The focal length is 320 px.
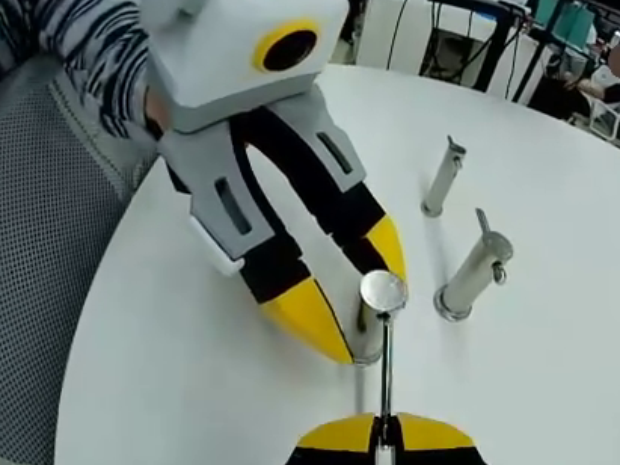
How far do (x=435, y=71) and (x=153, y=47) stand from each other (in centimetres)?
253.4

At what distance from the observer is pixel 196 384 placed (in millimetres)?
157

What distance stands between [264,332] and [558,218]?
304 mm

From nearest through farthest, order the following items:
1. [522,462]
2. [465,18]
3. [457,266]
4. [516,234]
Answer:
[522,462]
[457,266]
[516,234]
[465,18]

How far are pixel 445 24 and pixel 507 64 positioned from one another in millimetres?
442

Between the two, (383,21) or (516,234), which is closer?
(516,234)

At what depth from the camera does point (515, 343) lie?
0.172 meters

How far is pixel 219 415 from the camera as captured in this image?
0.479 ft

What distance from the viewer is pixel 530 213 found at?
259 mm

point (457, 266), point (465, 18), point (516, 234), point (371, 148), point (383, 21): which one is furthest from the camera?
point (383, 21)

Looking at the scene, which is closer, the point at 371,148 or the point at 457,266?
the point at 457,266

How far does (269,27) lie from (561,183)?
1.265 feet

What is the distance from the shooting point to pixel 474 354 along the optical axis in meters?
0.168

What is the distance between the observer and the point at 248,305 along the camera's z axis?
19.1 cm

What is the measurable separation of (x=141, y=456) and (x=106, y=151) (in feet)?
0.844

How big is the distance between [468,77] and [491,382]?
2299 mm

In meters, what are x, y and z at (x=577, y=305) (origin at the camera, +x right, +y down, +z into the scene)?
(0.216, 0.054, 0.190)

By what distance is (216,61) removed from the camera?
95 mm

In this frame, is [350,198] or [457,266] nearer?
[350,198]

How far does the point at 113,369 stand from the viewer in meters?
0.159

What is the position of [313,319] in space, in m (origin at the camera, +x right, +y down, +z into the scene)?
(0.001, 0.037, 0.134)

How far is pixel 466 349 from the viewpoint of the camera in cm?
17.1

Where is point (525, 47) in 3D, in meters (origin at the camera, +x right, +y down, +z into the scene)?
(1.174, -1.159, 1.334)
